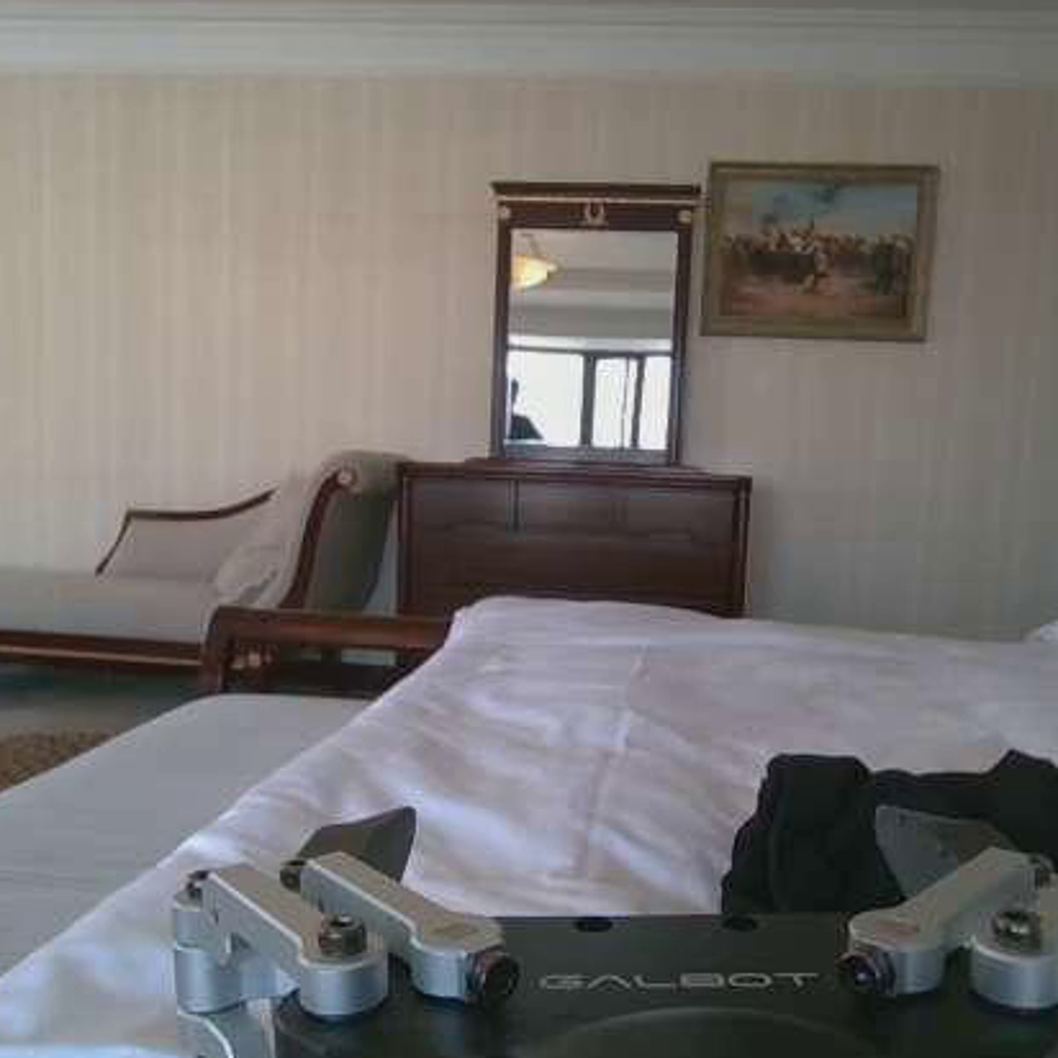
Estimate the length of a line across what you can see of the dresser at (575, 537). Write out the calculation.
Physical size ≈ 111.8 cm
Edge pixels: (399, 537), (745, 537)
Size in pixels = 745 - 399 = 346 px
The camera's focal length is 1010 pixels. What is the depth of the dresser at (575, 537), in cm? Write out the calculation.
Distance from the camera = focal length * physical size / size in pixels = 1010 * 111.8 / 346 = 326.4 cm
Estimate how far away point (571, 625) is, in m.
1.550
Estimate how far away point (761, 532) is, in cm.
367.7
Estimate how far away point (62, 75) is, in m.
3.671
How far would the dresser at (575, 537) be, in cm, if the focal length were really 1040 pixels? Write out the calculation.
Distance from the camera = focal length * physical size / size in pixels = 1040 * 111.8 / 346 = 336.0 cm
